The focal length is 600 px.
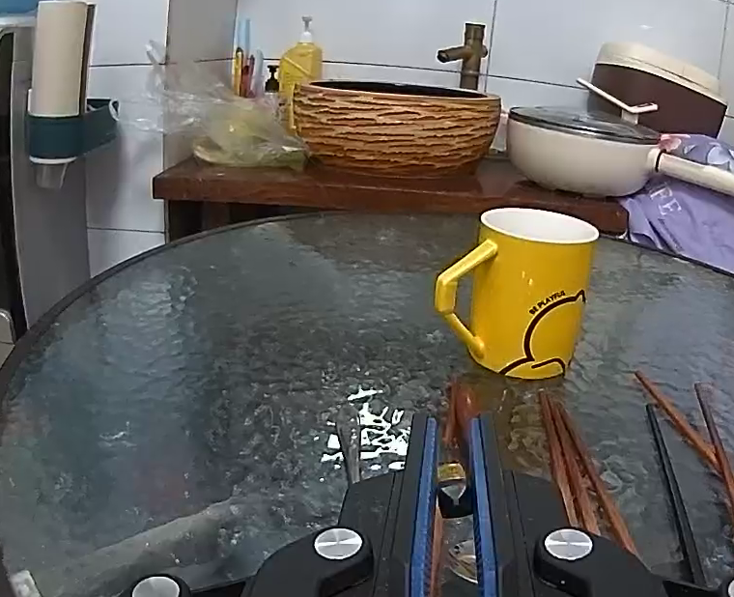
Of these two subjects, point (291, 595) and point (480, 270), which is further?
point (480, 270)

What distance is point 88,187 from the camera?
1014mm

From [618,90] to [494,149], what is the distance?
0.29 meters

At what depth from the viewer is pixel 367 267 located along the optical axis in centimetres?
60.7

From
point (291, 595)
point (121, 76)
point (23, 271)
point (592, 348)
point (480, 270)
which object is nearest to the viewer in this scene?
point (291, 595)

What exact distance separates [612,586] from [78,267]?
3.712 ft

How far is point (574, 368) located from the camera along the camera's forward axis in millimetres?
429

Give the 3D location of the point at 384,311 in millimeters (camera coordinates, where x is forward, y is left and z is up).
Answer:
(514, -15, -11)

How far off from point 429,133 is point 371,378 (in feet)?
2.03

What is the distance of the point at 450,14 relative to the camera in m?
1.23

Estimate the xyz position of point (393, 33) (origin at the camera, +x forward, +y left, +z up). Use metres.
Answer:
(1.259, -0.047, 0.603)

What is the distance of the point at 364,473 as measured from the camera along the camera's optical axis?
317mm

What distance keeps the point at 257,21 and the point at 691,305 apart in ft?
3.73

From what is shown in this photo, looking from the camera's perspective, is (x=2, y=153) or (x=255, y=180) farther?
(x=255, y=180)

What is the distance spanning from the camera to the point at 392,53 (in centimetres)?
127.7

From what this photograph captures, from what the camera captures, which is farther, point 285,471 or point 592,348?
point 592,348

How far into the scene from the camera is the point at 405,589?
0.245 feet

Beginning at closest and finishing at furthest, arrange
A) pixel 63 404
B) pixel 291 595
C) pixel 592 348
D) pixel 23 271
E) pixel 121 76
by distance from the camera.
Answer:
pixel 291 595
pixel 63 404
pixel 592 348
pixel 23 271
pixel 121 76

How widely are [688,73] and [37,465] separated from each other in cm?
129.4

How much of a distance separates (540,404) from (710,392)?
0.478 feet

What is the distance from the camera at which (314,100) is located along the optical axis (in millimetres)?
960

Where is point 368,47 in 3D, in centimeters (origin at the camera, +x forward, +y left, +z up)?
(127.4, 0.9, 57.1)

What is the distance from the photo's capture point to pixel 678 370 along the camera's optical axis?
427 mm
